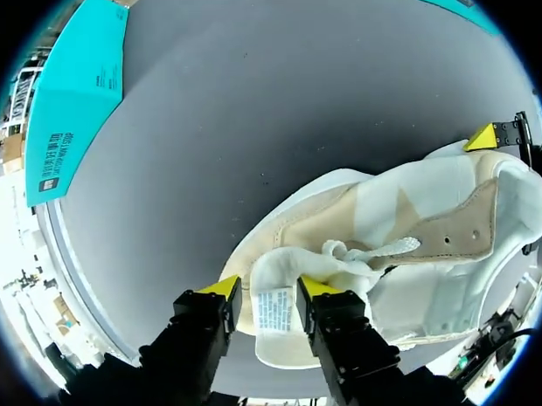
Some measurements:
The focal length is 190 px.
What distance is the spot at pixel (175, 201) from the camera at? 6.6 in
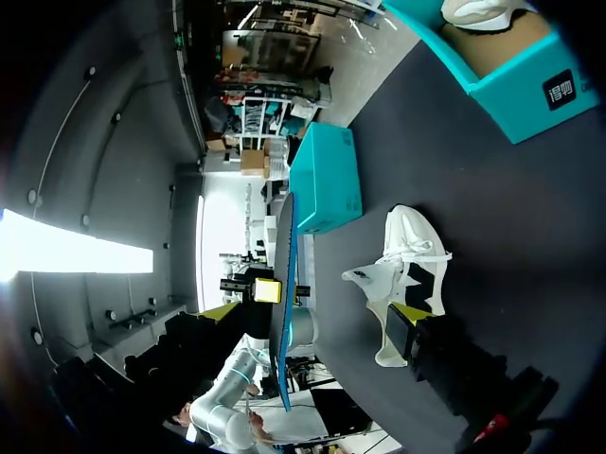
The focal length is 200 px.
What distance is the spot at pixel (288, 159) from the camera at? 62.8 in
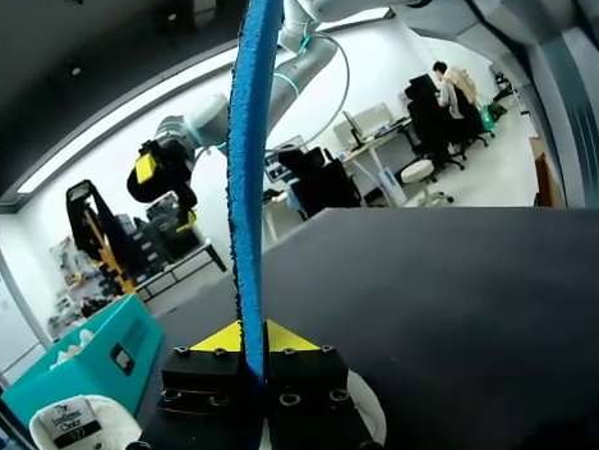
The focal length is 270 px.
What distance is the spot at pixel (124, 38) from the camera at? 82.7 in
